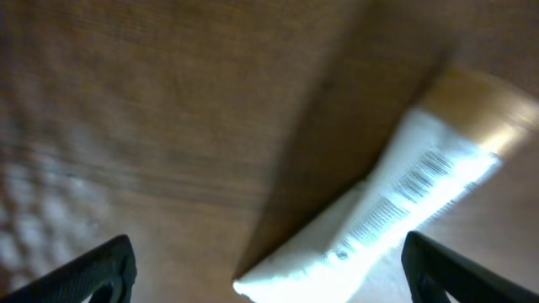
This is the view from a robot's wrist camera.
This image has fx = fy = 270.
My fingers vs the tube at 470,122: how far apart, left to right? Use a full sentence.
Compared with the fingertips, the tube at 470,122 sits off to the side by 9cm to the right.
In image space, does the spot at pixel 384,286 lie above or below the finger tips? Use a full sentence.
The spot at pixel 384,286 appears below the finger tips in the camera image.
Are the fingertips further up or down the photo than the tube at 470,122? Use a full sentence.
In the photo, the fingertips appear further down.
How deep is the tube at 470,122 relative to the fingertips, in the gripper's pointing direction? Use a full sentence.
Along the gripper's pointing direction, the tube at 470,122 lies ahead of the fingertips by 5cm.
